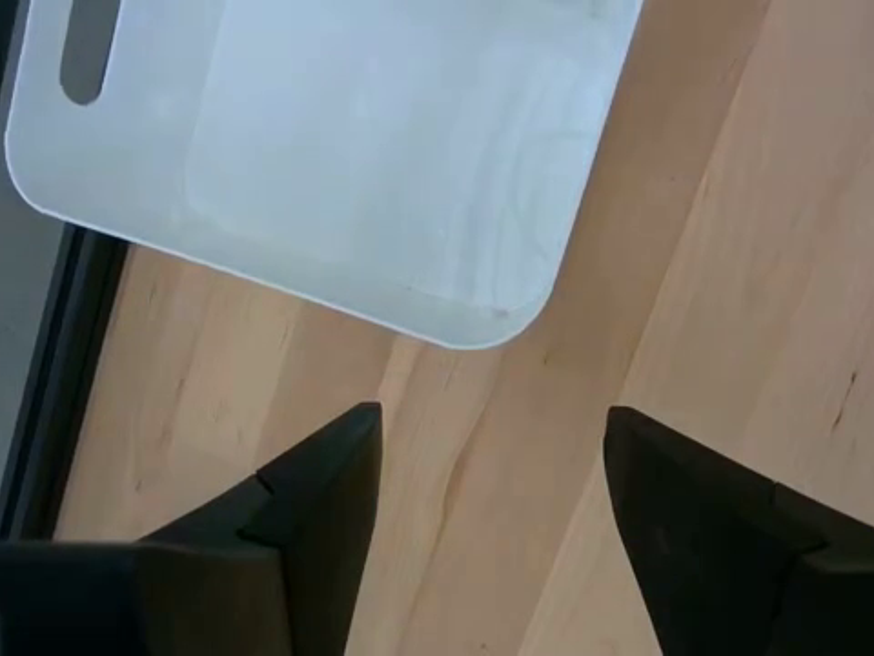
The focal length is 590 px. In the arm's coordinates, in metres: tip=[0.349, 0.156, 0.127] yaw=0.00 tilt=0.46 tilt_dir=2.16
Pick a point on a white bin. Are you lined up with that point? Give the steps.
White bin: pixel (330, 144)
Where the gripper would land: (556, 389)
Gap right in the picture: about -0.094 m
Gap up in the picture: about 0.104 m
Picture right, in the arm's axes = (cos(yaw), sin(yaw)) = (cos(0.00), sin(0.00)) = (1.000, 0.000)
Picture up, in the arm's axes = (-sin(yaw), cos(yaw)) = (0.000, 1.000)
Move = gap right * picture right + gap up * picture up = -0.094 * (1.000, 0.000) + 0.104 * (0.000, 1.000) = (-0.094, 0.104) m
Goal = tip + move = (0.349, 0.156) + (-0.094, 0.104) = (0.255, 0.260) m
Length of the move = sqrt((-0.094)^2 + 0.104^2) = 0.140 m
Lined up (within 0.02 m)? 0.140 >= 0.02, so no
